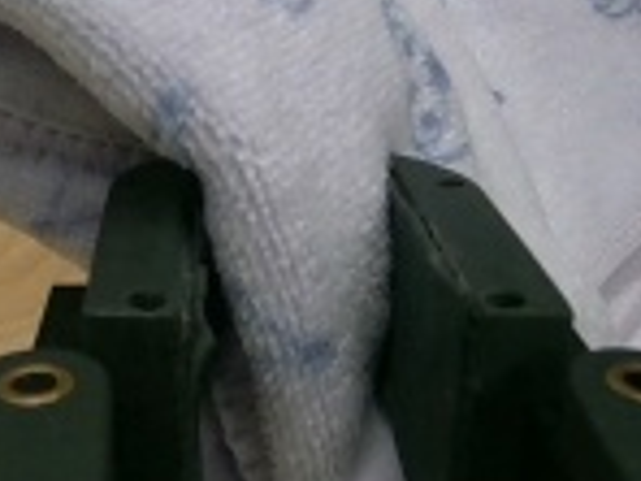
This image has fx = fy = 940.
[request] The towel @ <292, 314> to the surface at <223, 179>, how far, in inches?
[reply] 0.5 inches.
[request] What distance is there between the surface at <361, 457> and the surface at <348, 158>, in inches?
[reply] 1.1 inches.
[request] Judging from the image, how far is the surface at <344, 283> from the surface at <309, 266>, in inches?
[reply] 0.2 inches.
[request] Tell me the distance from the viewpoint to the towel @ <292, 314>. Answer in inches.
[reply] 3.4 inches.
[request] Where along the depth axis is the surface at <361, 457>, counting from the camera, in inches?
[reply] 3.7 inches.
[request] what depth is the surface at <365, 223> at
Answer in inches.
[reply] 3.6 inches.
